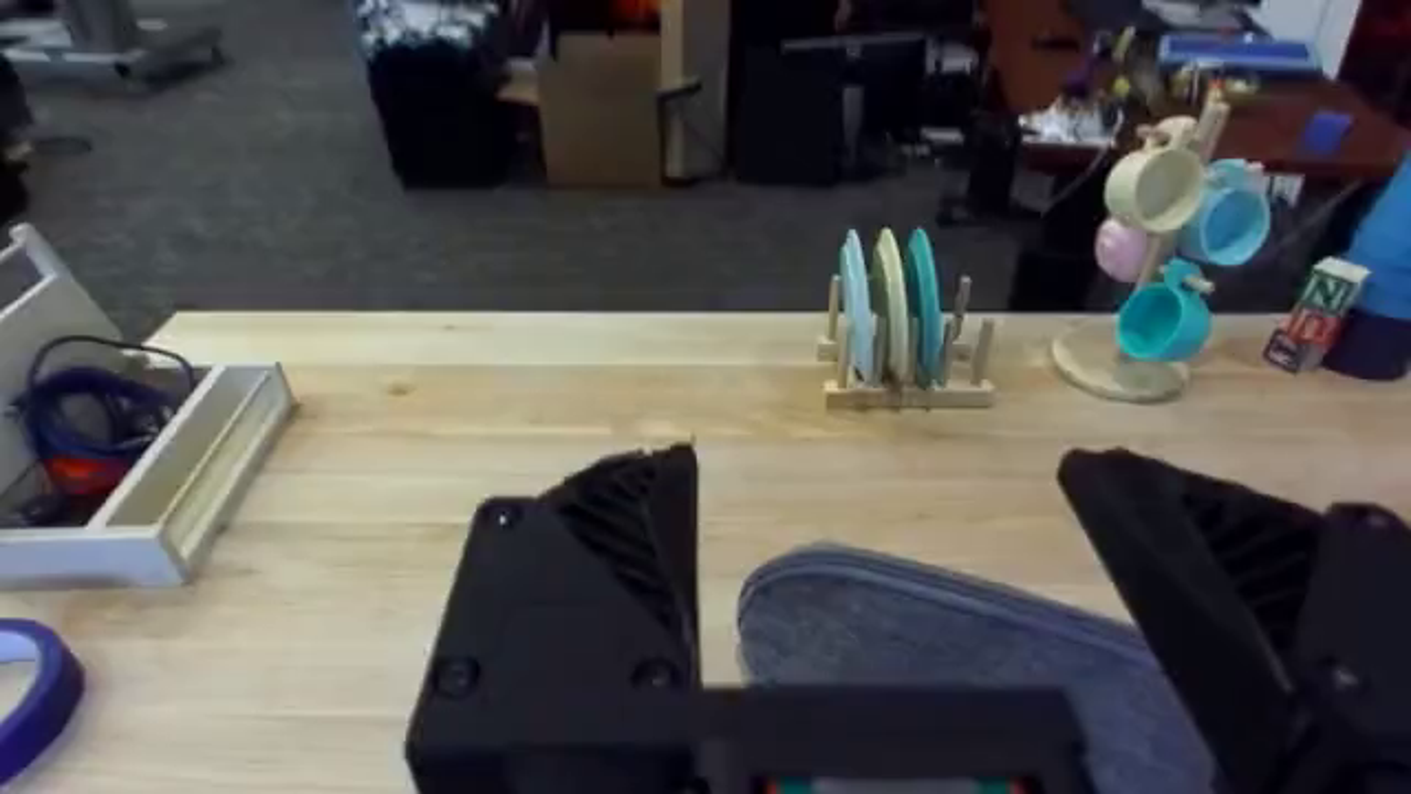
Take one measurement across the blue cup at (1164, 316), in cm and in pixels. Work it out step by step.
Real size ≈ 5.9 cm
Edges: (1140, 286), (1194, 351)
Size in pixels = √((1194 − 1140)² + (351 − 286)²) = 85 px
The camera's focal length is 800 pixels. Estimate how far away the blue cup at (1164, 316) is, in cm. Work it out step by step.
Distance = focal length × real size ÷ size in pixels = 800 × 5.9 ÷ 85 = 55.5 cm
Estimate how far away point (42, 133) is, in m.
3.911
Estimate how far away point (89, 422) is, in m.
0.538
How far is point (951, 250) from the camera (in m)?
2.765
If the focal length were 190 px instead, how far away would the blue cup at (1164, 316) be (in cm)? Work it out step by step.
Distance = focal length × real size ÷ size in pixels = 190 × 5.9 ÷ 85 = 13.2 cm
